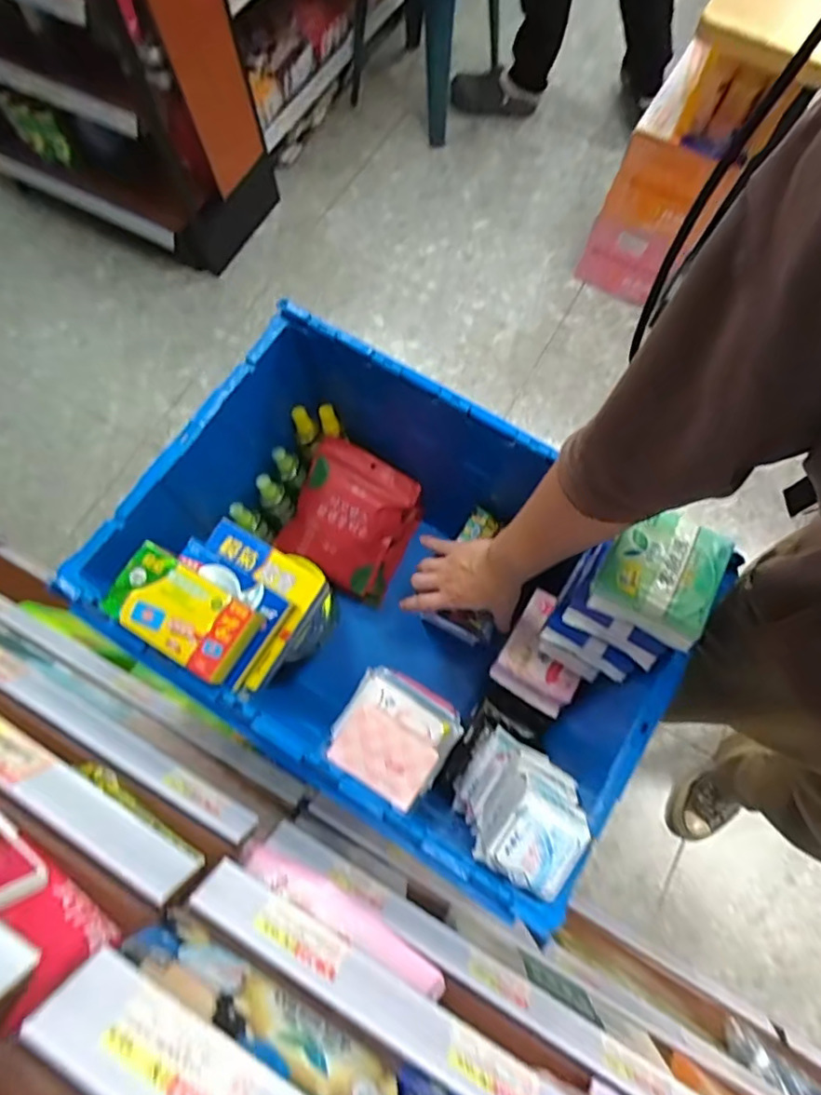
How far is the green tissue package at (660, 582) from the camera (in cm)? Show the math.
Edges: (689, 520), (636, 627)
Actual span: about 11.3 cm
Span in the image = sqrt((689 - 636)^2 + (627 - 520)^2) = 119 px
Focal length: about 570 px
Depth = focal length * actual span / span in the image = 570 * 11.3 / 119 = 54.1 cm
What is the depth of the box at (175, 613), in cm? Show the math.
Edges: (120, 573), (240, 656)
Actual span: about 13.8 cm
Span in the image = sqrt((240 - 120)^2 + (656 - 573)^2) = 146 px
Depth = focal length * actual span / span in the image = 570 * 13.8 / 146 = 53.9 cm
